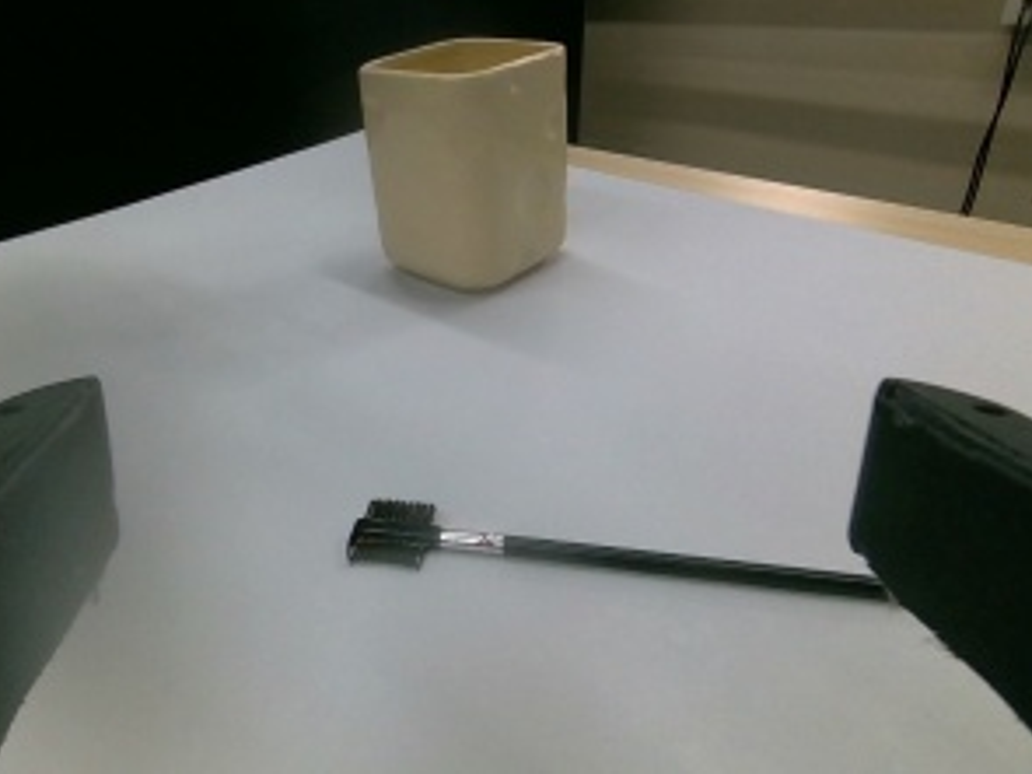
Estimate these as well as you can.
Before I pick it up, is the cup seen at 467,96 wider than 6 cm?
yes
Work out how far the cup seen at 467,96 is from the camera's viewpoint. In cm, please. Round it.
In camera coordinates, the cup seen at 467,96 has a depth of 33 cm.
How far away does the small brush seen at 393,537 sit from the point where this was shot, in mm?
Seen from the camera, the small brush seen at 393,537 lies at a depth of 242 mm.
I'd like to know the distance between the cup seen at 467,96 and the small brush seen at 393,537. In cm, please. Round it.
Between the cup seen at 467,96 and the small brush seen at 393,537, the distance is 20 cm.
